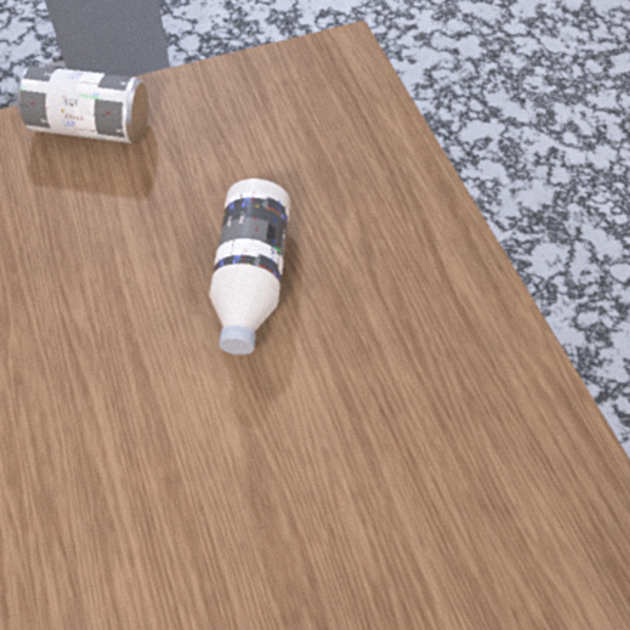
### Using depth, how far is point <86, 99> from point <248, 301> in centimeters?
28.6

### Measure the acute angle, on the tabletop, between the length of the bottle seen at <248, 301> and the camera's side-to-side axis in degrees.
85

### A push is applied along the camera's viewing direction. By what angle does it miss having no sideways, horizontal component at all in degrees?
30

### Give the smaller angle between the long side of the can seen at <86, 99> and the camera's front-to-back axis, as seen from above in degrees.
85

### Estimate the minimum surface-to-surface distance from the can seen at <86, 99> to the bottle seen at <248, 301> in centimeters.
13.1

